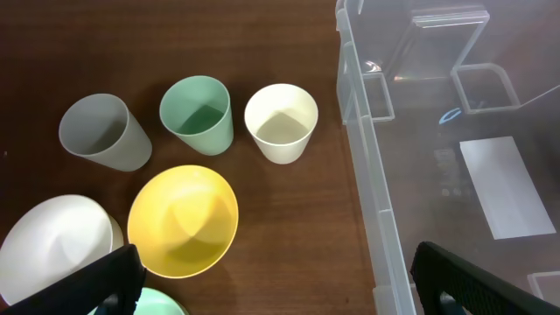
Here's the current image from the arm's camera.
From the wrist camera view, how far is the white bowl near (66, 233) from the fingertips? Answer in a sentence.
The white bowl near (66, 233) is 0.359 metres away.
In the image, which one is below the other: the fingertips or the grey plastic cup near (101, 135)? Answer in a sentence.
The fingertips appear below the grey plastic cup near (101, 135) in the image.
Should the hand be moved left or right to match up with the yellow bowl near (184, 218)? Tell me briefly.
Left for the yellow bowl near (184, 218).
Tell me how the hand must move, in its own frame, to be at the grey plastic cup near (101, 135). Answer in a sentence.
It's 0.222 metres left, 0.056 metres down and 0.255 metres forward.
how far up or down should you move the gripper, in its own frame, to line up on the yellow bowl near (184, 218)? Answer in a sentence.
The up/down move of the end effector in its own frame that lines it up with the yellow bowl near (184, 218) is 0.145 metres down.
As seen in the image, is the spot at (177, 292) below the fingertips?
Yes.
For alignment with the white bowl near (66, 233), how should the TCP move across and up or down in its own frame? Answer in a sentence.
Aligning the claw with the white bowl near (66, 233) in the end effector's frame takes 0.258 metres left and 0.158 metres down.
